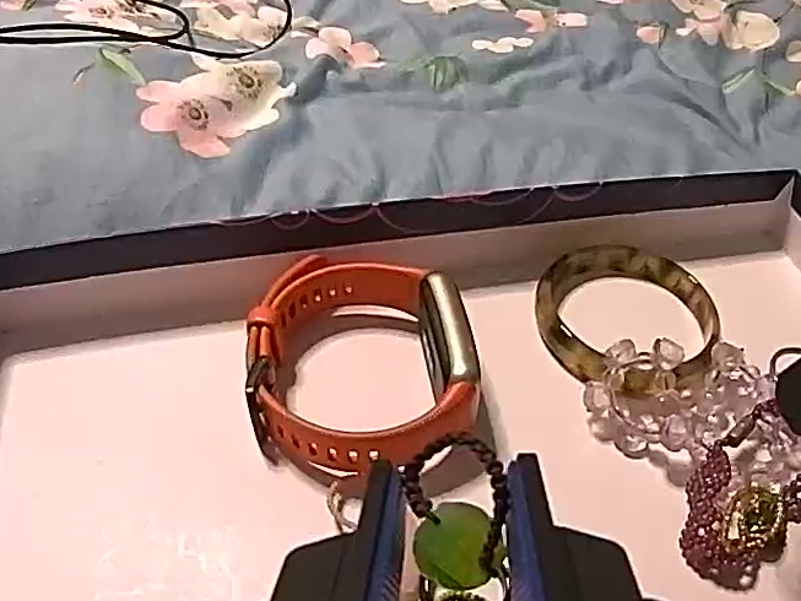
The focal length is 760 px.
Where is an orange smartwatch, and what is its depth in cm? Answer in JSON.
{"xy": [320, 287], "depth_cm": 22.4}
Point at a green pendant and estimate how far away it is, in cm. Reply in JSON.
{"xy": [449, 542], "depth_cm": 12.1}
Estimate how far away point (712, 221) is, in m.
0.271
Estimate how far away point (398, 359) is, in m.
0.222
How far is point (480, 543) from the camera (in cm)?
12.3
